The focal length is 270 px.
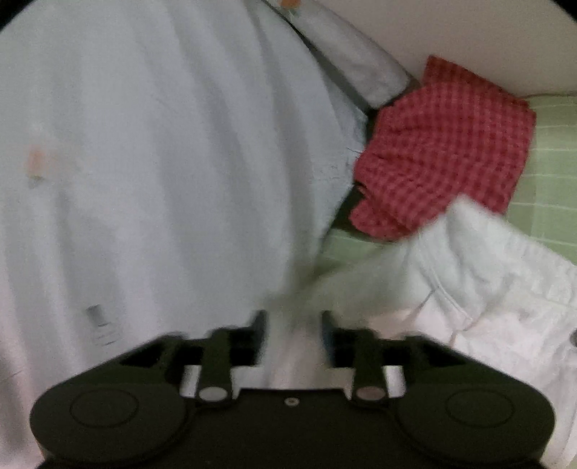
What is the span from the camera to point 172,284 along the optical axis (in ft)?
0.81

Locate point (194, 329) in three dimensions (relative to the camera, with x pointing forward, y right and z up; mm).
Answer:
(263, -107, -84)

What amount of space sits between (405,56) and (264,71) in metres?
0.20

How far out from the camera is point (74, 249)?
0.658 feet

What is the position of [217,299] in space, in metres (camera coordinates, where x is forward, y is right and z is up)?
(0.276, -0.083, -0.052)

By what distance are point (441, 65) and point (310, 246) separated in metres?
0.32

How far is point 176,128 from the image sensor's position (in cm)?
23.0

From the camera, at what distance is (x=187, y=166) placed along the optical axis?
242 mm

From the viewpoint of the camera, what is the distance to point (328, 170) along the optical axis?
355mm

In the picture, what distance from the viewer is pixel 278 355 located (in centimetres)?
34.5

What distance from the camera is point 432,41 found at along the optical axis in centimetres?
23.6

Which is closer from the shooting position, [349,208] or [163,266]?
[163,266]

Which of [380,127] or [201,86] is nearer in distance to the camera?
[201,86]

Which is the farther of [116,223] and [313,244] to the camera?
[313,244]

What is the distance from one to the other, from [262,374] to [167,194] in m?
0.25

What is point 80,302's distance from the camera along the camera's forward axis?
0.20 metres

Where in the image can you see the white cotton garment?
[487, 289]

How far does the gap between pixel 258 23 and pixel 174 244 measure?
11.51 inches

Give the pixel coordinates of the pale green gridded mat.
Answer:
(552, 144)
